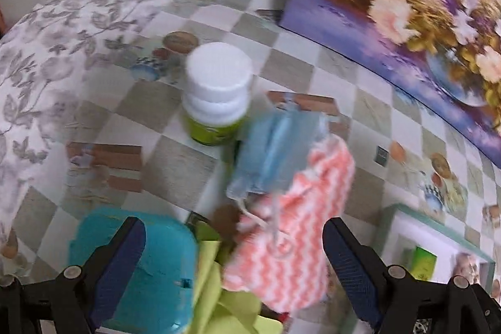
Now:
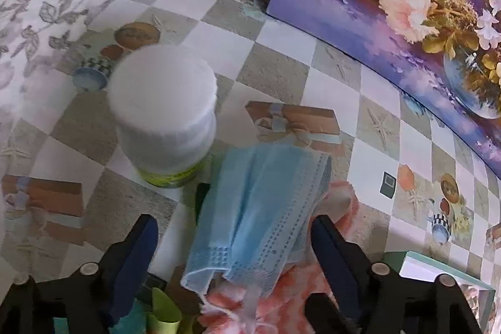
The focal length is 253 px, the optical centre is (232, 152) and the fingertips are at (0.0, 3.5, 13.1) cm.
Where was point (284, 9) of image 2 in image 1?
[293, 22]
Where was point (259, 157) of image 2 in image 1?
[278, 118]
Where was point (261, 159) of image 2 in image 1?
[280, 119]
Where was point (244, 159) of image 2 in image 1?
[269, 118]
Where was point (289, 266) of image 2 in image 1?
[303, 192]
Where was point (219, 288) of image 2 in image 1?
[253, 204]
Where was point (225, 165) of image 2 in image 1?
[255, 123]
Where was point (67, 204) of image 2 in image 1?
[128, 162]
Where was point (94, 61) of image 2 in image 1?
[147, 59]
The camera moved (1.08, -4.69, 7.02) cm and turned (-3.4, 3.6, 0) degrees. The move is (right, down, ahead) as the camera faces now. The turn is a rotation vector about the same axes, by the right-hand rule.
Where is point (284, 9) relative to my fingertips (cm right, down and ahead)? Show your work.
Same point in image 1: (293, 22)
Lens distortion: too large to triangulate
Depth by eye ≈ 26.4 cm
Right of the camera ≈ 6.2 cm
Down from the camera ≈ -17.1 cm
From the fingertips = (right, down, depth) - fingertips = (6.2, -17.1, 26.4) - (0.0, 3.5, 13.1) = (6.2, -20.6, 13.3) cm
If I closed now, would that point be between the fingertips? no
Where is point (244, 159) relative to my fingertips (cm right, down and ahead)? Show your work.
Same point in image 1: (269, 118)
Lens distortion: small
Corrected for the turn = (269, 118) rotated by (3.4, -3.6, 0) degrees = (253, 103)
Shift in y = 103 - 159 = -56 px
Pixels from centre = 103 - 152 = -49 px
Depth = (focal length · move down - pixels from centre · move ahead) / shift = (253 · (-4.69) - (-49) · 7.02) / (-56) = (-1186.57 - (-343.98)) / (-56) = -842.59 / (-56) = 15.0 cm
Right of the camera = (x - centre x) · depth / focal length = (244 - 232) · 15.0 / 253 = 0.7 cm
Down from the camera = (y - centre y) · depth / focal length = (159 - 152) · 15.0 / 253 = 0.4 cm
From the fingertips = (right, down, depth) - fingertips = (0.7, 0.4, 15.0) - (0.0, 3.5, 13.1) = (0.7, -3.1, 1.9) cm
If I closed now, would that point be between the fingertips? no
